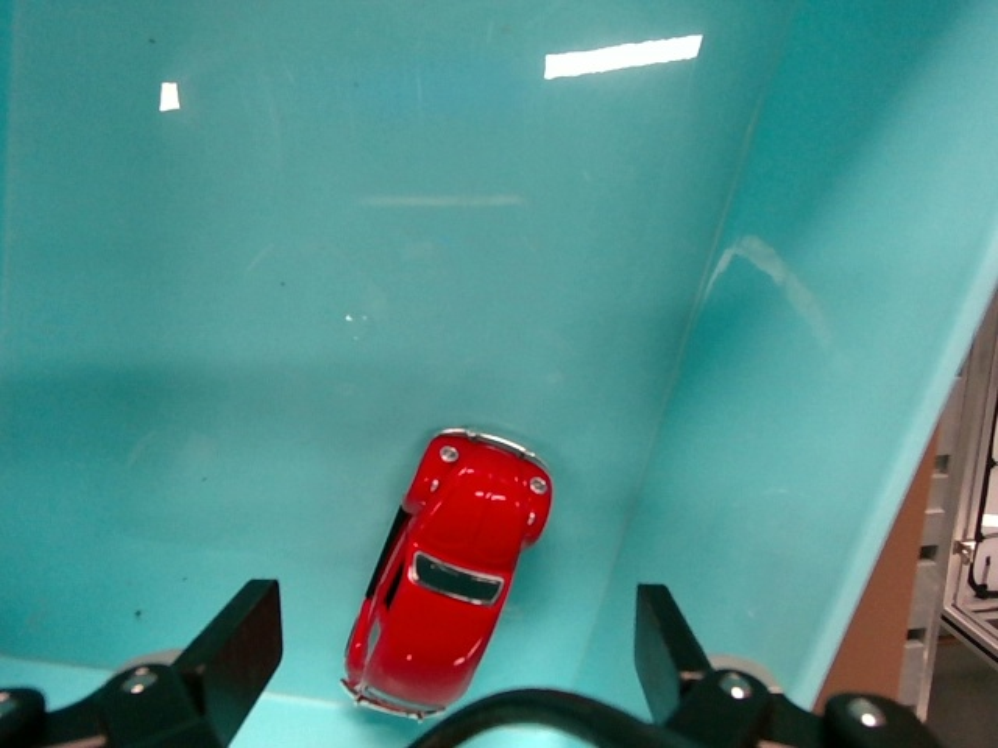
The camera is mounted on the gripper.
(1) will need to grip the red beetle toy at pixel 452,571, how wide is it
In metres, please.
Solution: 0.046
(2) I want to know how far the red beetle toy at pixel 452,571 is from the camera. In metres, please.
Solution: 0.194
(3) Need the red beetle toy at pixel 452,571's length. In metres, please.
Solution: 0.106
